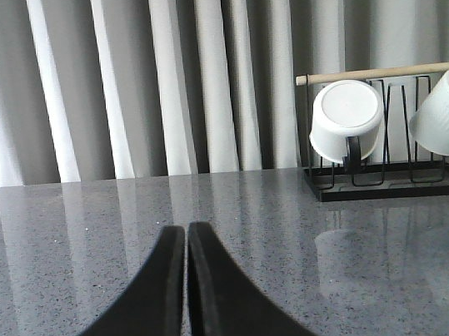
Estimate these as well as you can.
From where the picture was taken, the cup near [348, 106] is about 55 cm away.
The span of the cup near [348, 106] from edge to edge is 9 cm.
